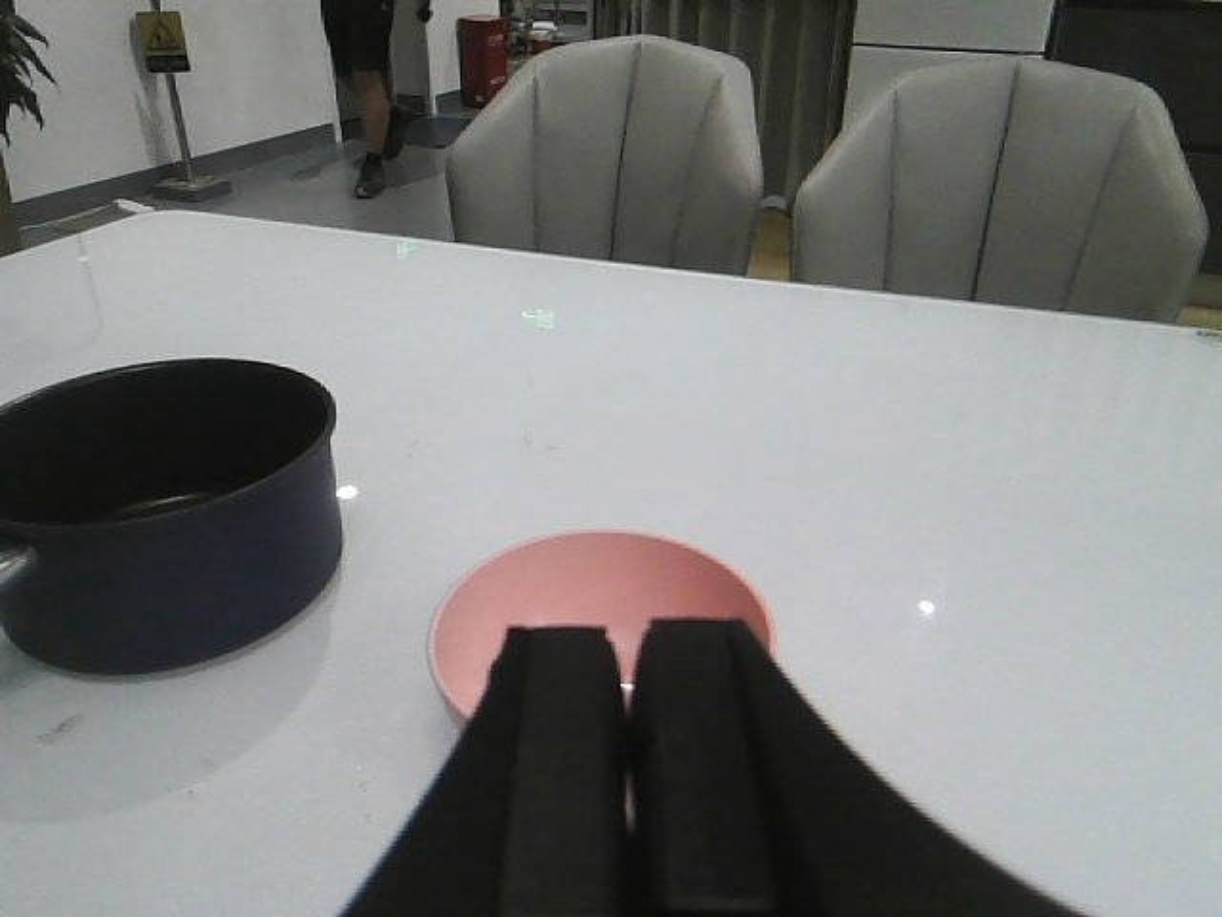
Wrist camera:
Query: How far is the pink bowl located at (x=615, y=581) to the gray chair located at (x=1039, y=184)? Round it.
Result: About 105 centimeters apart.
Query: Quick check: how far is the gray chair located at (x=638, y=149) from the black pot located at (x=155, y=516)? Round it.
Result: I get 117 centimeters.
